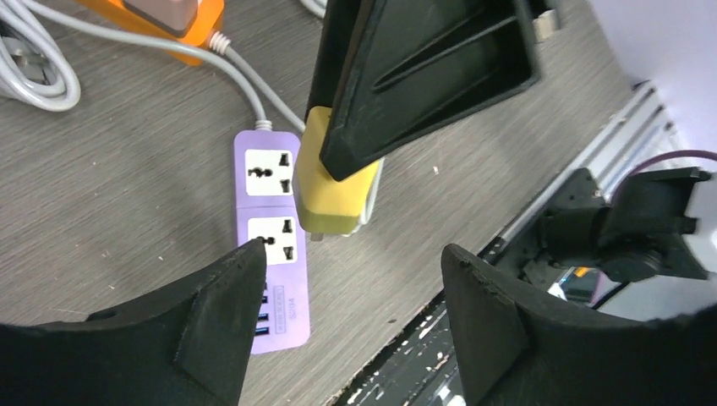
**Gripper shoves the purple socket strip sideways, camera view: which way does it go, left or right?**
left

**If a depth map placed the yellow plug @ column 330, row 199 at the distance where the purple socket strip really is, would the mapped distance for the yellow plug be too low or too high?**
too high

